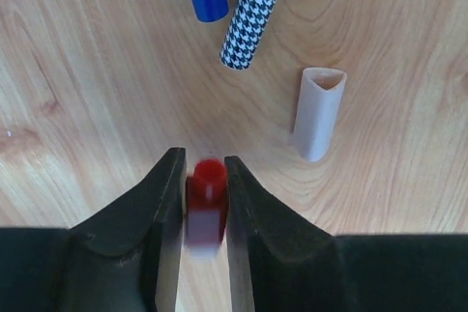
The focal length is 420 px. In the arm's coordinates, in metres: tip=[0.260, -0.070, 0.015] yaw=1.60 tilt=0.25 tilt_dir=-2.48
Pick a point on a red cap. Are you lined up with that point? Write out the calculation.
Red cap: pixel (207, 205)
Where the gripper would land: (202, 159)
Gap right in the image ≈ 0.006 m
Gap up in the image ≈ 0.005 m (measured parallel to the ground, though from here the point appears below the landing spot)
Image right, in the arm's axes = (cos(yaw), sin(yaw)) = (cos(1.60), sin(1.60)) = (-0.029, 1.000)
Image up, in the arm's axes = (-sin(yaw), cos(yaw)) = (-1.000, -0.029)
Move = gap right * image right + gap up * image up = 0.006 * (-0.029, 1.000) + 0.005 * (-1.000, -0.029) = (-0.005, 0.006) m
New position = tip + move = (0.260, -0.070) + (-0.005, 0.006) = (0.255, -0.064) m
Distance to move = sqrt((-0.005)^2 + 0.006^2) = 0.008 m
Lined up (within 0.02 m)? 0.008 < 0.02, so yes
